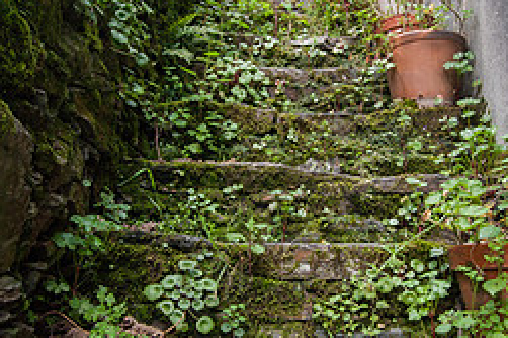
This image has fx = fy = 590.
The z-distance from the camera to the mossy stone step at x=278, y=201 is 1.66 m.
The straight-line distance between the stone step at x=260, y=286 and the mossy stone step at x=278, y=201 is 0.32 m.
